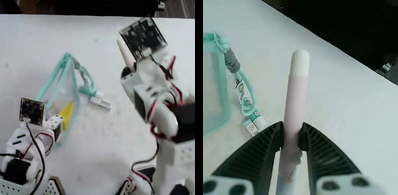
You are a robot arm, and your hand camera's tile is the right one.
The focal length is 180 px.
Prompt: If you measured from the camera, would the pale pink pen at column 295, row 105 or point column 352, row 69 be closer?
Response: the pale pink pen at column 295, row 105

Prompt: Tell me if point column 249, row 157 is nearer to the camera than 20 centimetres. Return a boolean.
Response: true

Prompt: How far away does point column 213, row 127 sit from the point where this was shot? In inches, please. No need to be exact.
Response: 13 inches

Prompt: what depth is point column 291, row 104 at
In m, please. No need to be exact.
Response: 0.12 metres

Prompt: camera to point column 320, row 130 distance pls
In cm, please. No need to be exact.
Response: 40 centimetres

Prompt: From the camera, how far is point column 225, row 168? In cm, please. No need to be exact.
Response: 8 centimetres

